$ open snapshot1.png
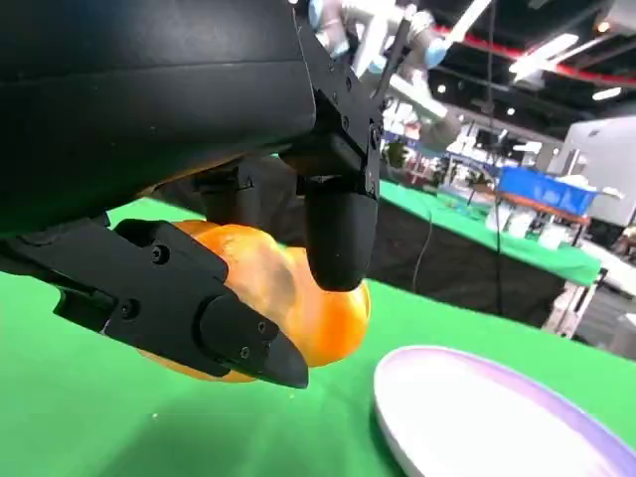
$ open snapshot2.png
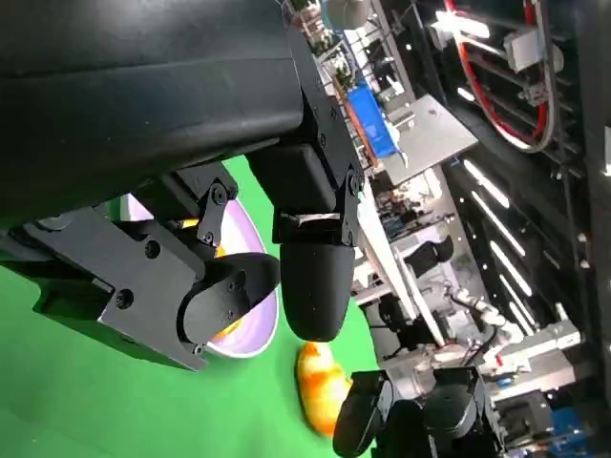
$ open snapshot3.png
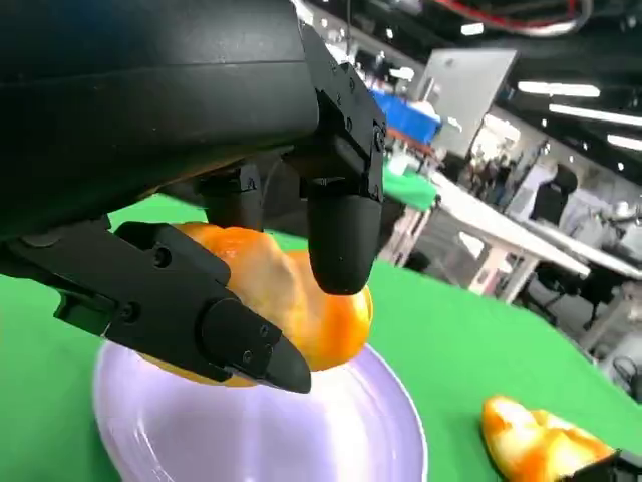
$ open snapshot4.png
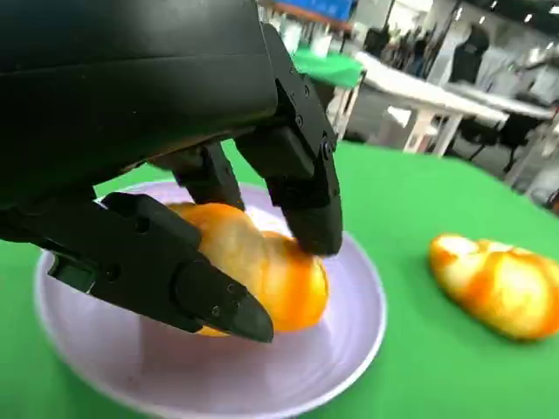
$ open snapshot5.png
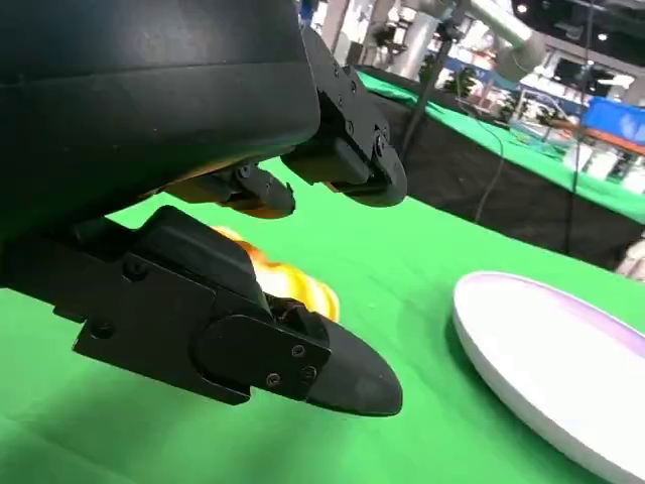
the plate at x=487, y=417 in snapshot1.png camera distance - 31 cm
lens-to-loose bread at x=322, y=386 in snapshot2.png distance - 38 cm
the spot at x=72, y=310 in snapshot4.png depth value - 16 cm
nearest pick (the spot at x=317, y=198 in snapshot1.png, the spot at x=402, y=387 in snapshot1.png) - the spot at x=317, y=198 in snapshot1.png
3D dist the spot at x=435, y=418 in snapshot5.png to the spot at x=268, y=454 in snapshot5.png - 9 cm
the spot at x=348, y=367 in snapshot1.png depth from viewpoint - 33 cm
